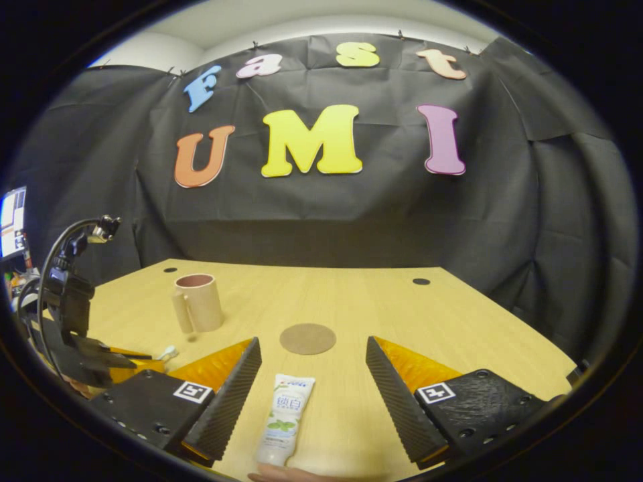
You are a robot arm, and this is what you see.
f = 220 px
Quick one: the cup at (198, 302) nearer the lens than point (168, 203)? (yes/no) yes
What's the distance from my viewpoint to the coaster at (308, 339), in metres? 0.320 metres
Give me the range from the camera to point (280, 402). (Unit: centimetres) 16.9 centimetres
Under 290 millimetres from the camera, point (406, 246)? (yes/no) no
